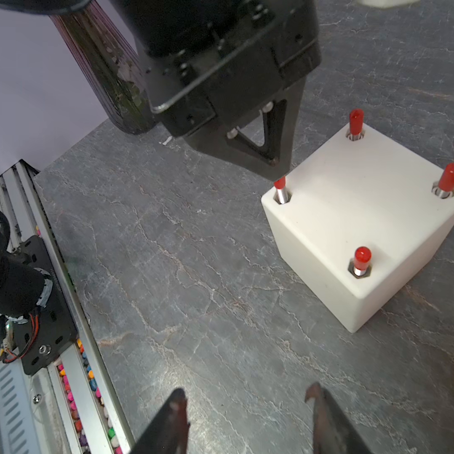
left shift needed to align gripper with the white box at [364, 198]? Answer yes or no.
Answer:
No.
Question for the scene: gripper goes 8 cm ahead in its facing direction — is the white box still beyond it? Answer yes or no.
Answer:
Yes.
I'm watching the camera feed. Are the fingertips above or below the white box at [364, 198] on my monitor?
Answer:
Below.
